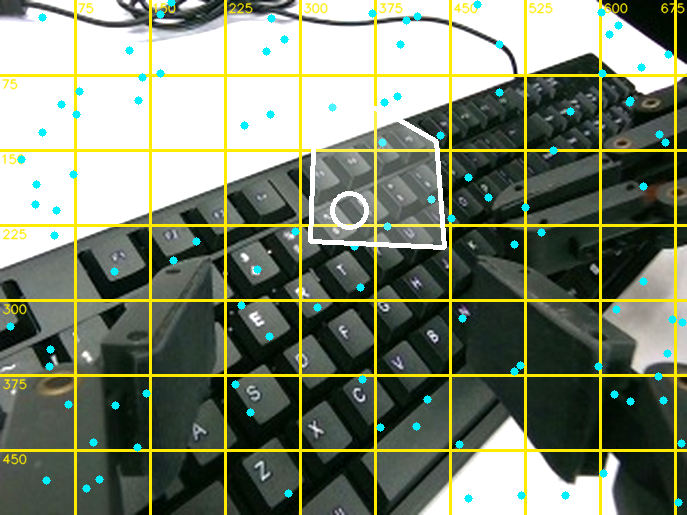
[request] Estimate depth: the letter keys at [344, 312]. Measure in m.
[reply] 0.161 m
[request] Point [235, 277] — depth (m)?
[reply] 0.155 m
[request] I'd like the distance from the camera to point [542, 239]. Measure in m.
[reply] 0.155 m
